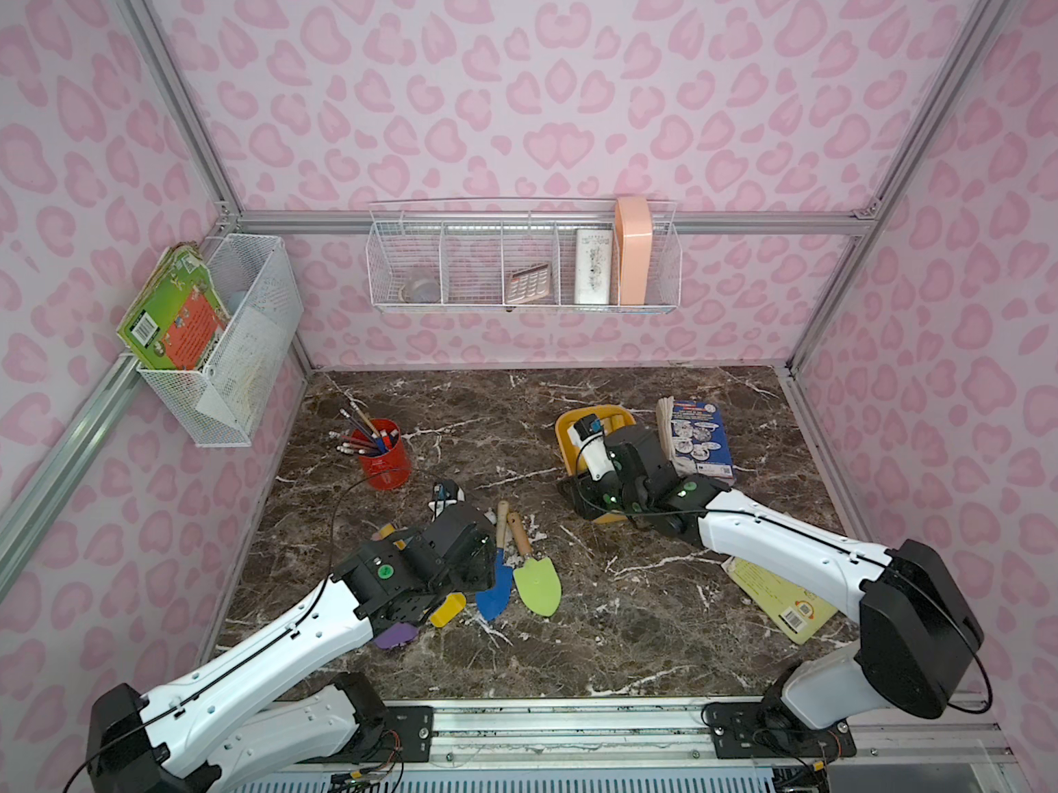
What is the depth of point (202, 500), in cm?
90.1
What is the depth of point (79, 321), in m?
0.661
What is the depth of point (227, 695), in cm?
42.5
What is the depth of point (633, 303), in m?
0.926
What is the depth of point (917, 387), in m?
0.913
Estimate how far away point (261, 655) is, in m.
0.448
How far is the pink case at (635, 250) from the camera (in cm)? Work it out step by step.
Edge pixels: (635, 197), (635, 304)
Real span ≈ 18.0 cm
Span in pixels = 304 - 197 = 107 px
Focal length ≈ 510 px
Distance from the camera = focal length · real span / span in pixels = 510 · 18.0 / 107 = 85.8 cm
